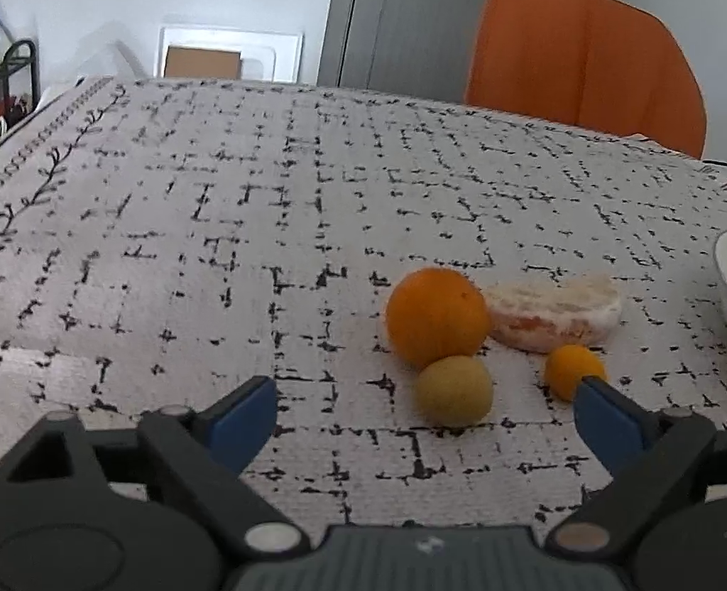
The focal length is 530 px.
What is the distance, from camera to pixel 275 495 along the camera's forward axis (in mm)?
156

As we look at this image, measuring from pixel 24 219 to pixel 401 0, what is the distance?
59.50 inches

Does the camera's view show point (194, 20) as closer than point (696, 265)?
No

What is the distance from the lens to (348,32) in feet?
4.91

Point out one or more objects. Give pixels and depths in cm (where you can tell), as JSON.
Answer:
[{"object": "kumquat", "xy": [571, 370]}, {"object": "peeled segment", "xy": [553, 313], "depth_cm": 21.9}, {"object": "yellow fruit", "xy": [456, 391], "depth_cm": 17.5}, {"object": "tablecloth", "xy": [221, 239], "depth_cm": 24.9}]

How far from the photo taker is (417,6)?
1458mm

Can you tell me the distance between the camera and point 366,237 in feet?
0.89

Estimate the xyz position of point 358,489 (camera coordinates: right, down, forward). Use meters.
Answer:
(-0.003, 0.062, 0.162)

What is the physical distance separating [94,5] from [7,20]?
0.36 metres

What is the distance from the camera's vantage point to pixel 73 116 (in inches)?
13.61

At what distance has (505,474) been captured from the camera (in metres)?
0.17

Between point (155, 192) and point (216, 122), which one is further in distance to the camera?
point (216, 122)

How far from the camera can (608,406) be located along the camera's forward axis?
0.12 meters

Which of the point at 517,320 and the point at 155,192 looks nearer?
the point at 517,320

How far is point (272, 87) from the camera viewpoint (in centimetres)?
44.4

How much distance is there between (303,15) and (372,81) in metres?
0.32

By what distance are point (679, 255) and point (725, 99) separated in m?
0.98

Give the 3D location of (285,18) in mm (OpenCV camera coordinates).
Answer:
(-262, -840, 1456)
